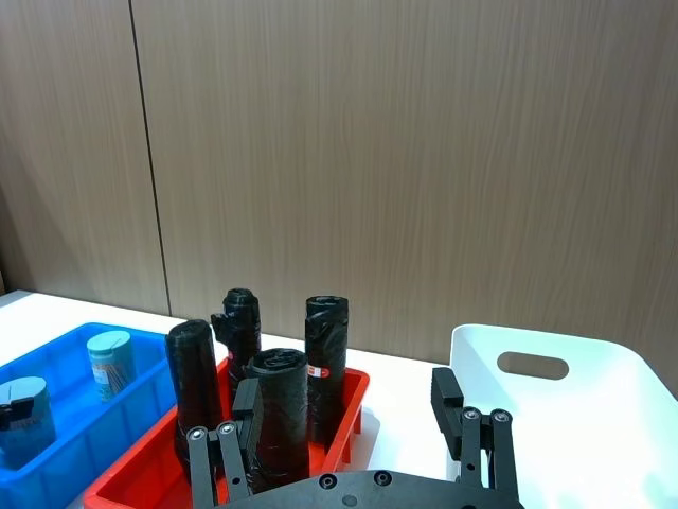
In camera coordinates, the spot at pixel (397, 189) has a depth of 569 millimetres.
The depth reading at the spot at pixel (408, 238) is 586 millimetres.
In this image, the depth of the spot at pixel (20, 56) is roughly 684 millimetres.
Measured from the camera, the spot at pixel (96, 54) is 644 millimetres away.
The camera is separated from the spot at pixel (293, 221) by 631 millimetres.
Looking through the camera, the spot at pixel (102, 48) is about 638 millimetres away.
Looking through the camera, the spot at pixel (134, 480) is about 356 millimetres away.
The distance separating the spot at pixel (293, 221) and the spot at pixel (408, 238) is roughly 173 millimetres.
